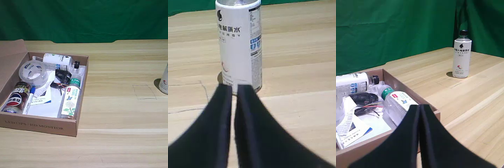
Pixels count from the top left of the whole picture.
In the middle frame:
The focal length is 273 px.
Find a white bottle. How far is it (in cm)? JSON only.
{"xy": [239, 34], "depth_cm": 38.2}
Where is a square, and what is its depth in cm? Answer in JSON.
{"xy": [184, 97], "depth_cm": 44.0}
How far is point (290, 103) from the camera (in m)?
0.413
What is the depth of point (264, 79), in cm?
47.2
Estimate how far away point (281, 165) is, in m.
0.063
